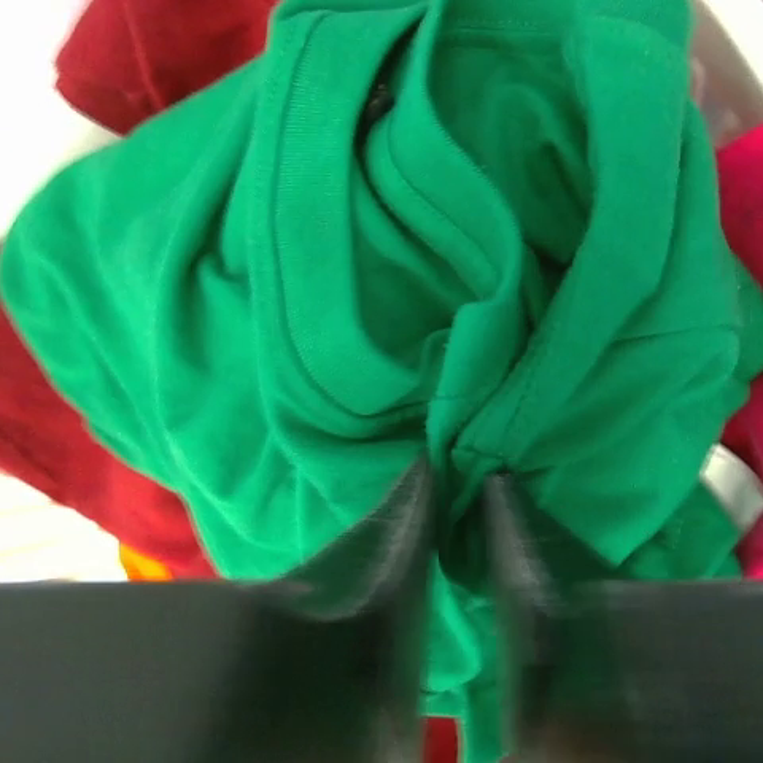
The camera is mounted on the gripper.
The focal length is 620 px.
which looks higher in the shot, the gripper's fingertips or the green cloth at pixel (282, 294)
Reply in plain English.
In the shot, the green cloth at pixel (282, 294) appears higher than the gripper's fingertips.
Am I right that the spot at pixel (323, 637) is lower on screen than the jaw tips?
Yes.
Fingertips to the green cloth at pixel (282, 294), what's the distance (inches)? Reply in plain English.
The gap between the jaw tips and the green cloth at pixel (282, 294) is about 2.3 inches.
